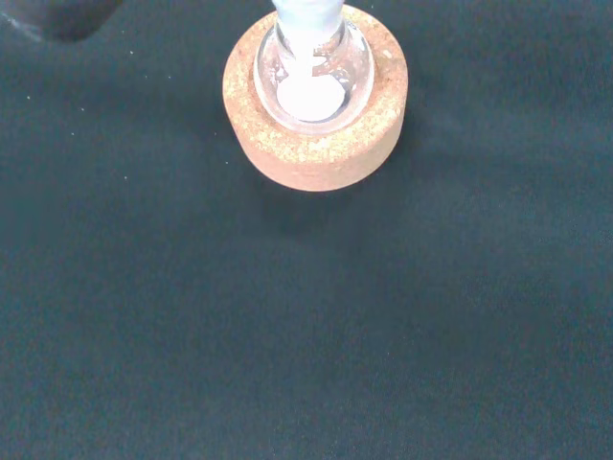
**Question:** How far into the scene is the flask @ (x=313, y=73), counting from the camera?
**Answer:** 23 cm

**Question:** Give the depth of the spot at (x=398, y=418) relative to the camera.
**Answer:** 23 cm

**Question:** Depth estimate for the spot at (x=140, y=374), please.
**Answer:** 24 cm

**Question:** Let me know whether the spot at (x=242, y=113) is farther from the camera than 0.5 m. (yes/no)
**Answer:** No

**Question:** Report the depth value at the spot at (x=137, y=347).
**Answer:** 25 cm

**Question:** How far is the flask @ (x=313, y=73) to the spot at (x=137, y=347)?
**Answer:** 13 cm

